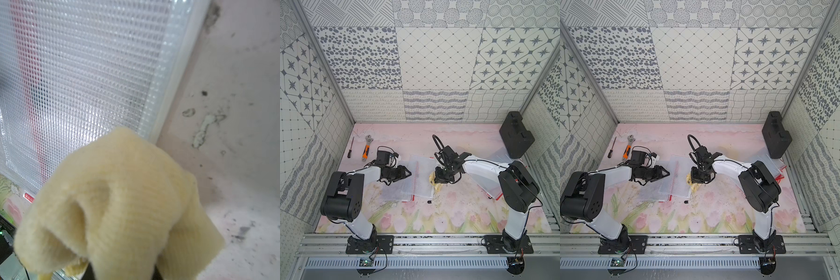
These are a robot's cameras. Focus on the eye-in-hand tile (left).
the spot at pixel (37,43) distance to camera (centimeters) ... 10.9
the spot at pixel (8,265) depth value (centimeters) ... 29.7
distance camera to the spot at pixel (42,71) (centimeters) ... 11.7
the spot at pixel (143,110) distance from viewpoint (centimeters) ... 9.8
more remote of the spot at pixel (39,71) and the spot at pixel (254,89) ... spot at pixel (39,71)
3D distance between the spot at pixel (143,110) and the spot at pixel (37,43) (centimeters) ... 9.6
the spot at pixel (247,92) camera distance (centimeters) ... 7.9
